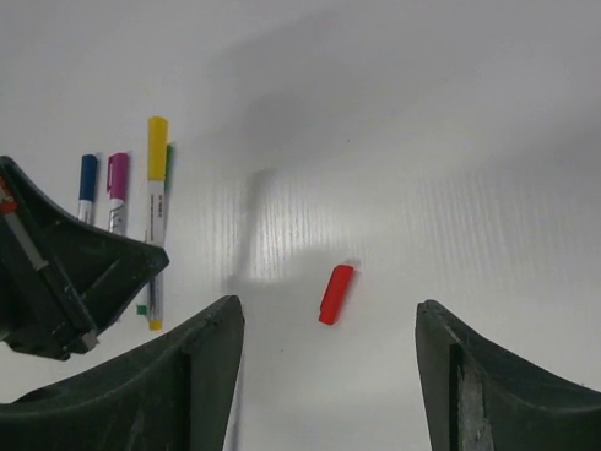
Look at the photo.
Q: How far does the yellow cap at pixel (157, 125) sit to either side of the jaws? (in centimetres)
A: Left 15 centimetres
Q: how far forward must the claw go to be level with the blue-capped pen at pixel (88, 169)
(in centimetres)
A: Approximately 24 centimetres
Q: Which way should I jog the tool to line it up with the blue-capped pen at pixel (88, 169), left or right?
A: Left
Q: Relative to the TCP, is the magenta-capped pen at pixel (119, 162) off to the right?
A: No
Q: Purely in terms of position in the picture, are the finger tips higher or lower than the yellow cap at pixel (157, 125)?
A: Lower
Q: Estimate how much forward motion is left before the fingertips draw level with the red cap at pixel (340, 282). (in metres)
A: Approximately 0.11 metres
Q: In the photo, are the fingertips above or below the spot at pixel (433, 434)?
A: Above
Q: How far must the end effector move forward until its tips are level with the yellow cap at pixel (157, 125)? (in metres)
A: Approximately 0.24 metres
